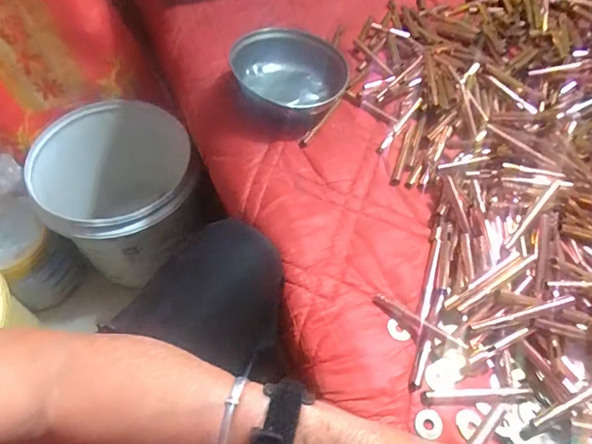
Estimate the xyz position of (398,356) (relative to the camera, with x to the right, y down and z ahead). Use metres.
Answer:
(0.089, 0.117, 0.376)

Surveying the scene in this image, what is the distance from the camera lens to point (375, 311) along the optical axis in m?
0.40

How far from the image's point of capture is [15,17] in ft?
2.19

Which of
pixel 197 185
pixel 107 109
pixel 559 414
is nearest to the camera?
pixel 559 414

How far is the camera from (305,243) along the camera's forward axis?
0.43m

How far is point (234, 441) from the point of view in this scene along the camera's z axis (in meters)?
0.28

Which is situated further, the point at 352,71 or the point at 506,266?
the point at 352,71

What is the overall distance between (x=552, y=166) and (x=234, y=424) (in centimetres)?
40.1

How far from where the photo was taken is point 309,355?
382 millimetres

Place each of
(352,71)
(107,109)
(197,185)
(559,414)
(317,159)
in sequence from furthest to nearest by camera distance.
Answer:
(107,109) > (197,185) > (352,71) > (317,159) > (559,414)

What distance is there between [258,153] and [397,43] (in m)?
0.27

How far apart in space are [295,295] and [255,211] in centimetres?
10.4

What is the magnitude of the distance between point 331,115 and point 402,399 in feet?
1.08

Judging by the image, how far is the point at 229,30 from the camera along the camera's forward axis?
700mm

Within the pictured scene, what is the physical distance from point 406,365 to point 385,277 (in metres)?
0.09

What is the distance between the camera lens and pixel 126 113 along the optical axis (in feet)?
2.56

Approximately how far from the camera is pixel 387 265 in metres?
0.43

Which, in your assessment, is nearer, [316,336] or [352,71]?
[316,336]

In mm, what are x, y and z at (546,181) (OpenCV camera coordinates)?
(256, -42, 440)

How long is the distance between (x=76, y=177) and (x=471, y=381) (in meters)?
0.84

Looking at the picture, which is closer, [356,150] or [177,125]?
[356,150]

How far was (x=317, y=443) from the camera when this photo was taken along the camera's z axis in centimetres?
27.6

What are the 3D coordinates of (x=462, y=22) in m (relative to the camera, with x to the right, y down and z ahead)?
(0.247, -0.295, 0.638)
